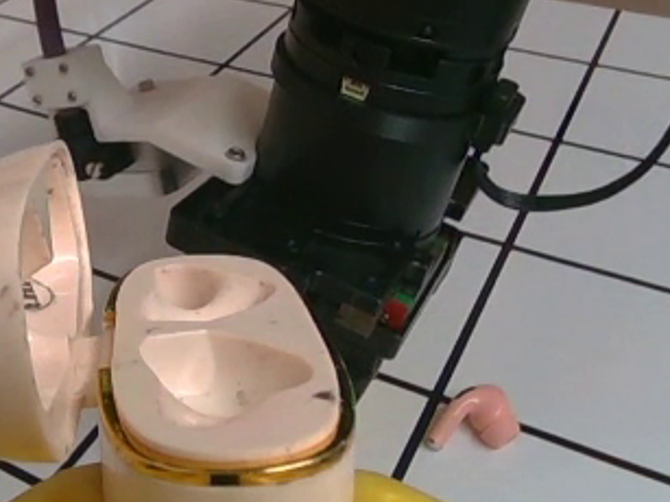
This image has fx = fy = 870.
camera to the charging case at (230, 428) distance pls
Roughly 6.9 centimeters.
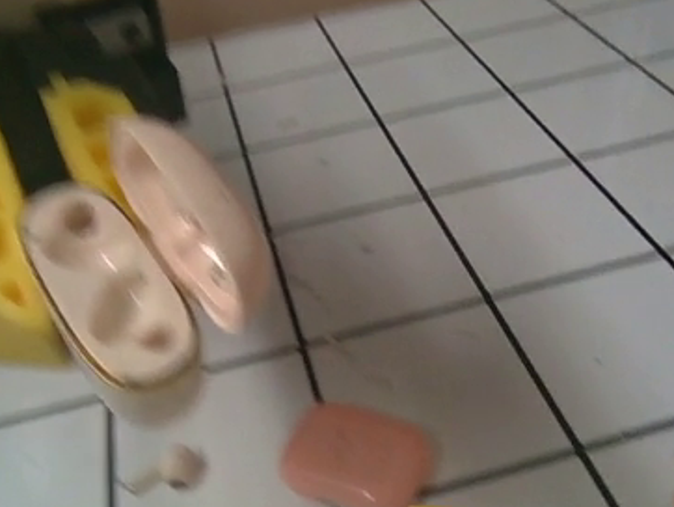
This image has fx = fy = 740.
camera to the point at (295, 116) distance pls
Roughly 55.8 centimeters.
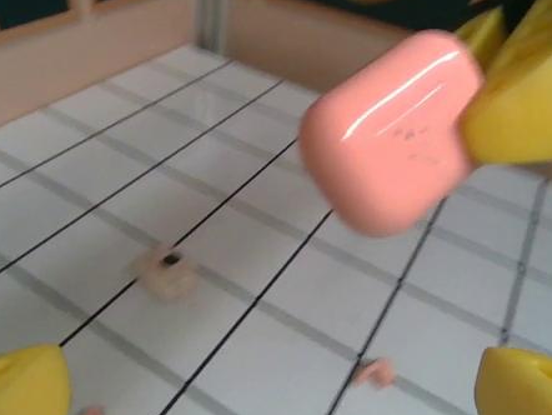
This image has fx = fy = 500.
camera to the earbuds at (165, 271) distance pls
Roughly 42.4 centimeters.
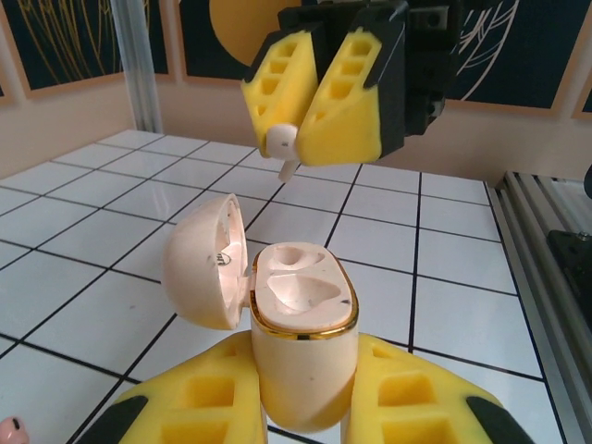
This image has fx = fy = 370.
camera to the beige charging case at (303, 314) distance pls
Roughly 7.0 centimeters.
